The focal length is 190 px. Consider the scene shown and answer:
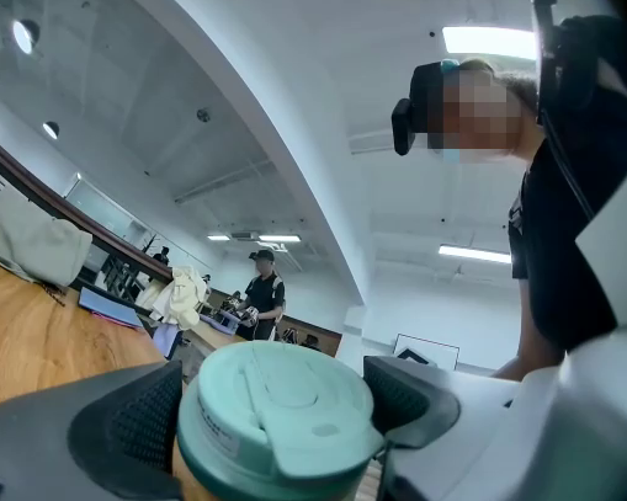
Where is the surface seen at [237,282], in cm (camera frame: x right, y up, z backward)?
(-224.1, -93.4, -511.3)

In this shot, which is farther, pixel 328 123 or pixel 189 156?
pixel 189 156

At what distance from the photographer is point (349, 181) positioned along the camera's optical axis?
2.488m

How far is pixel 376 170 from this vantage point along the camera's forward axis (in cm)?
271.2

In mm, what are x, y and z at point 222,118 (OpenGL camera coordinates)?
(-1294, 2071, -2350)

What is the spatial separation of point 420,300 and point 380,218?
1909 mm

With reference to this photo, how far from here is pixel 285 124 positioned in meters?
1.292

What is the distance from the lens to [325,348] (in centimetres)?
376.3

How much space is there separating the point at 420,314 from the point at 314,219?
3120mm

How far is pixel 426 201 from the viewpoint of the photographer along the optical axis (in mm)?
2856

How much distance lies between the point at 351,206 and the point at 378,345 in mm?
2813

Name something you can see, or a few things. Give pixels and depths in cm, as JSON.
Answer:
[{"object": "mint-green lid", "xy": [280, 420], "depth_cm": 4.7}]

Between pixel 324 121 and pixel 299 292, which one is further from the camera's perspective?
pixel 299 292

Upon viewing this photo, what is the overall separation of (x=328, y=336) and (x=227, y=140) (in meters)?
4.338

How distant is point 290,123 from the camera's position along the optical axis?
135.4 cm

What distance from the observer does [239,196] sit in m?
3.987

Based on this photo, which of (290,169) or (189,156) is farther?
(189,156)

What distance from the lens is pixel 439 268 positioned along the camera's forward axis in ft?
12.235
